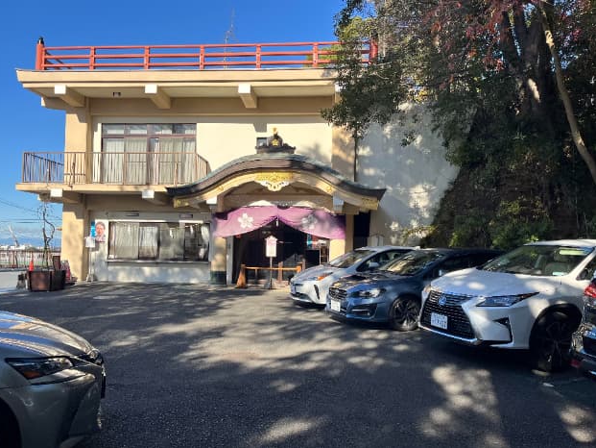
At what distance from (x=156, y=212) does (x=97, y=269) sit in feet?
10.1

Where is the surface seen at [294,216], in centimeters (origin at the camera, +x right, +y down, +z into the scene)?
(-12, -23, 1492)

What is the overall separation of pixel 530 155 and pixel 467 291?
754 cm

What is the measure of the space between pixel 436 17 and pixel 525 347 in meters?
6.49

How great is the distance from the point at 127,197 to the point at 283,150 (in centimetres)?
626

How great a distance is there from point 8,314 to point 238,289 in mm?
11355

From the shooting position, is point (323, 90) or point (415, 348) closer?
point (415, 348)

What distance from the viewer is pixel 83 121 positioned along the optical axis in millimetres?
17341

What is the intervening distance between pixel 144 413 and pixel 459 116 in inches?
471

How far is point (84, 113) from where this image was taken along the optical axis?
56.8 ft

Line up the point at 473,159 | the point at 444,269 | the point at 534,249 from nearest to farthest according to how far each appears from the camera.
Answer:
the point at 534,249, the point at 444,269, the point at 473,159

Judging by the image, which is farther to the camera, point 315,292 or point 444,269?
point 315,292

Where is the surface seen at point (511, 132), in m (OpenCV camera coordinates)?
(5.77, -2.48, 12.77)

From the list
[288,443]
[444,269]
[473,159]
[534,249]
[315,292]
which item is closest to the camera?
[288,443]

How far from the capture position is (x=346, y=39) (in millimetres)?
13389

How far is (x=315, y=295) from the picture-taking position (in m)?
10.8

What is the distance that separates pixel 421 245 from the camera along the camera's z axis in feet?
51.4

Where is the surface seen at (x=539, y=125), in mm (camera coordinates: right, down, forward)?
(6153, -2502, 12003)

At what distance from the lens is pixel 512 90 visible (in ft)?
38.9

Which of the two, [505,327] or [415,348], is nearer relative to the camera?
[505,327]

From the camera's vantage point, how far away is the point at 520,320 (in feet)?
18.6

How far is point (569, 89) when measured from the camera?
1179 centimetres

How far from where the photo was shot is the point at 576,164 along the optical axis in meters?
11.6
